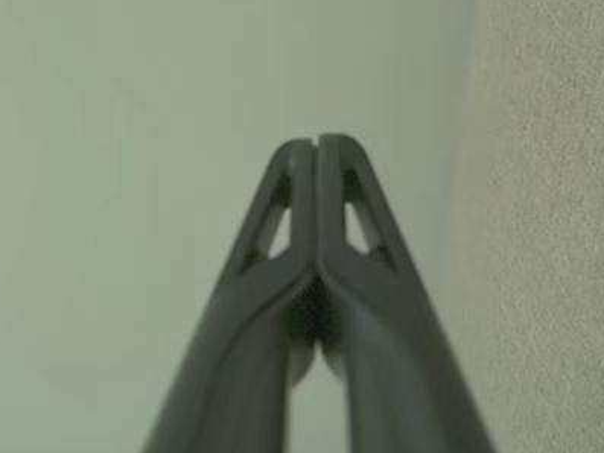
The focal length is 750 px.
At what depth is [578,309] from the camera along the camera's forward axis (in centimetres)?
31.7

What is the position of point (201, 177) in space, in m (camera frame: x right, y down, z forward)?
(-0.108, -0.054, 0.816)

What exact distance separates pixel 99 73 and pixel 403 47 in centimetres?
30.4

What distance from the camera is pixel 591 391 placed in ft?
1.02

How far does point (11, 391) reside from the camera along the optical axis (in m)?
1.01

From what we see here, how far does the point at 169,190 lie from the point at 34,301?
228 millimetres

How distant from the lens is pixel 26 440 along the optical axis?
1.08m

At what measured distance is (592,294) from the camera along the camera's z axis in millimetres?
303

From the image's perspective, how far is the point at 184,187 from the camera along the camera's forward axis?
2.702ft

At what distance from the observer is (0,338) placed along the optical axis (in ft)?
3.09

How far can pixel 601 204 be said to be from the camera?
28.6cm

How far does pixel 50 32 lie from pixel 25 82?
0.203 feet

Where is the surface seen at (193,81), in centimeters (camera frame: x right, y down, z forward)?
(-10.7, -14.4, 73.6)

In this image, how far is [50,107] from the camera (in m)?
0.74

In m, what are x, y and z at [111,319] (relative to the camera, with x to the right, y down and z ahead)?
(-0.232, 0.112, 0.951)
